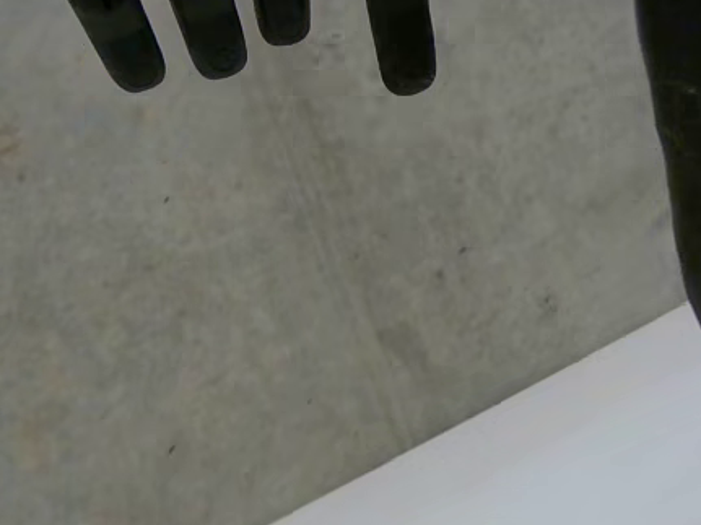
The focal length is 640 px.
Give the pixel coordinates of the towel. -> No towel visible
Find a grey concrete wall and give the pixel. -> (x=202, y=322)
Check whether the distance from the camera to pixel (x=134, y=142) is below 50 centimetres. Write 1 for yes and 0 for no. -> 0
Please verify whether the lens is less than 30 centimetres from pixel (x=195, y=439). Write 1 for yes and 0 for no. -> 0
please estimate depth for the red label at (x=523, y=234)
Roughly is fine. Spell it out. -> No red label in view
